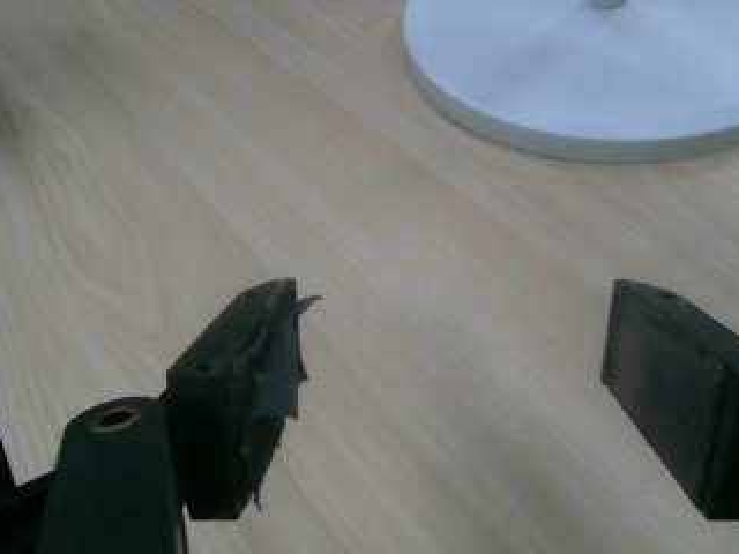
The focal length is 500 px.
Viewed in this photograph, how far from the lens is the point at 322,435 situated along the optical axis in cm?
16.4

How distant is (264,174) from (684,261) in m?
0.178

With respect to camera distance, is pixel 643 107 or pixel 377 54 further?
pixel 377 54

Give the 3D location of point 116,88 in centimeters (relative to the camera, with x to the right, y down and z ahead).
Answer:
(-14.5, -10.9, 30.0)

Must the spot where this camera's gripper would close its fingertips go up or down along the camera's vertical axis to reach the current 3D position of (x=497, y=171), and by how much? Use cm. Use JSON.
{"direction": "up", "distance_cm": 5.1}

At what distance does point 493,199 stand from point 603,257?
0.160ft

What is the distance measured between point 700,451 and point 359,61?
0.250 metres

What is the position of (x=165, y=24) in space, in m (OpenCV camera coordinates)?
(-0.130, -0.163, 0.331)

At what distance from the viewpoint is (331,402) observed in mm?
169

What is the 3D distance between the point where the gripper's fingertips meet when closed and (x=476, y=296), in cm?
7.0

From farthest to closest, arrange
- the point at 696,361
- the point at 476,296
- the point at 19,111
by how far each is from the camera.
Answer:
the point at 19,111 → the point at 476,296 → the point at 696,361

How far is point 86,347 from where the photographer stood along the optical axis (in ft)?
0.668

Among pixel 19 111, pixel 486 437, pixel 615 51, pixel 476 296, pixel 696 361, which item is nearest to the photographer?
pixel 696 361

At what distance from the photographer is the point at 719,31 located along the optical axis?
0.215m

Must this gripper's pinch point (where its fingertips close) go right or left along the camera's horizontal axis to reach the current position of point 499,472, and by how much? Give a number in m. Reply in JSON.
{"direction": "right", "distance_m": 0.021}

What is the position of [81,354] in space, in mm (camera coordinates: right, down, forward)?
(-110, 30, 202)

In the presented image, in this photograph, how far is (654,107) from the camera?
0.647 feet

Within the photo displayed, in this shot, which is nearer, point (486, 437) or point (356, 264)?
point (486, 437)

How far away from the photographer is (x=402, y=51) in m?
0.266

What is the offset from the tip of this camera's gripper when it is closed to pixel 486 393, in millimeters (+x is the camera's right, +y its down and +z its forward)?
(20, 31, 48)

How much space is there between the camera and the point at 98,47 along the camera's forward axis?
33.2 cm

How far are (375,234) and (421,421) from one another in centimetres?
7.9

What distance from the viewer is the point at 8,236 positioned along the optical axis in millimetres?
249

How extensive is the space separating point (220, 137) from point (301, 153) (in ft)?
0.157

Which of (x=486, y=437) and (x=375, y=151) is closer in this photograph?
(x=486, y=437)

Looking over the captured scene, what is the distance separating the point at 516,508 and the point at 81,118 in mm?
295

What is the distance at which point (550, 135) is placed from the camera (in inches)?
7.87
